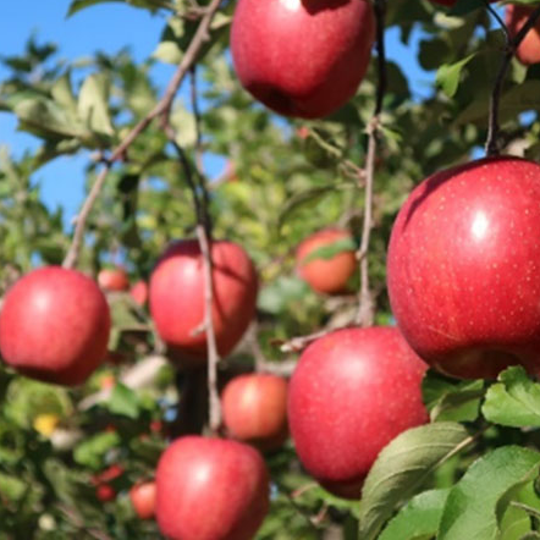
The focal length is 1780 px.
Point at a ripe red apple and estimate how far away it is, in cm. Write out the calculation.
Position in the image: (494, 268)
Edge pixels: (447, 373), (538, 165)
Apparent span = √((538 - 447)² + (373 - 165)²) = 227 px
Physical span ≈ 9.4 cm
Depth = focal length × physical span / apparent span = 1780 × 9.4 / 227 = 73.7 cm
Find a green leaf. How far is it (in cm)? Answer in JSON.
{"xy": [521, 401], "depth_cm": 69.3}
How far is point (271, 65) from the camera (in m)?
0.93
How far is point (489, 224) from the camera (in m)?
0.74
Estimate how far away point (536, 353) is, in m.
0.74
